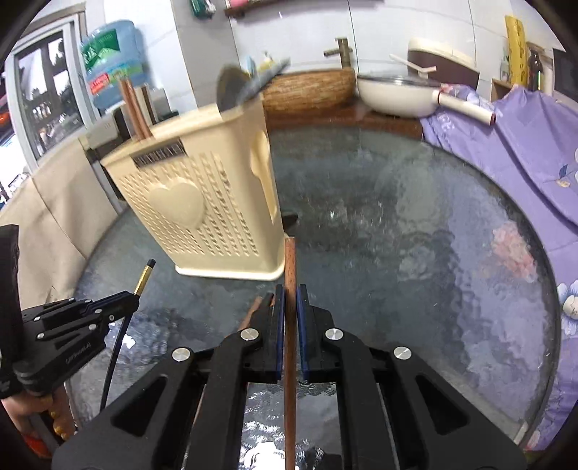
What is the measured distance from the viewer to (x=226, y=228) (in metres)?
0.175

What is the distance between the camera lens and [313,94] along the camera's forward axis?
0.588m

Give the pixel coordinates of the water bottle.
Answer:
[112, 62]

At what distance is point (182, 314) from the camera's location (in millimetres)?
198

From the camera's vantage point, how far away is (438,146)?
0.384 m

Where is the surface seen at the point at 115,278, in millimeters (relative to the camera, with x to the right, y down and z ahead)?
(-260, 68, 252)

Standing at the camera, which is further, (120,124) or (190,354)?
(120,124)

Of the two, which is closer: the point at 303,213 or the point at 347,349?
the point at 347,349

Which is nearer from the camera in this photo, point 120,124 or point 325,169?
point 325,169

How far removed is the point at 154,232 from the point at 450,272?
300 mm

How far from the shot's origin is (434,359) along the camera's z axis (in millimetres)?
126

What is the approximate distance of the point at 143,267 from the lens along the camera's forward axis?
0.260 metres

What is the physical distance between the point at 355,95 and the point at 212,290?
33.56 inches

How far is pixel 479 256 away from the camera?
0.180m

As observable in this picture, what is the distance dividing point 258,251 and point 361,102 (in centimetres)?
80.5

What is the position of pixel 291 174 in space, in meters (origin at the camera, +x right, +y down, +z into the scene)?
(0.004, -0.099, 0.368)

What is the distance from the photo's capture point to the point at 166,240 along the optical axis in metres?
0.202

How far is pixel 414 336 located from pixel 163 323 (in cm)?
23.8
